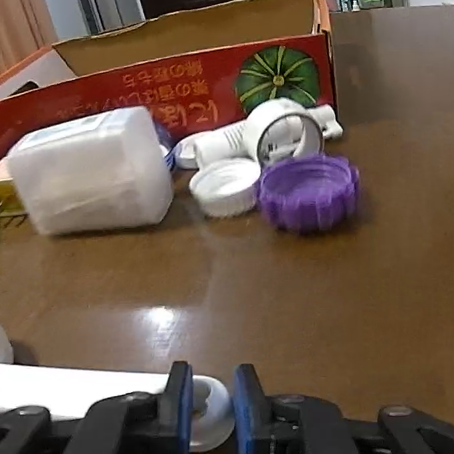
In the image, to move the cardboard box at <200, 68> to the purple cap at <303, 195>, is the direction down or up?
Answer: Down
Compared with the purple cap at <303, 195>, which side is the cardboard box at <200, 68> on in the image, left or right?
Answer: Left
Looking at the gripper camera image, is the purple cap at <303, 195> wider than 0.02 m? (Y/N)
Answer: Y
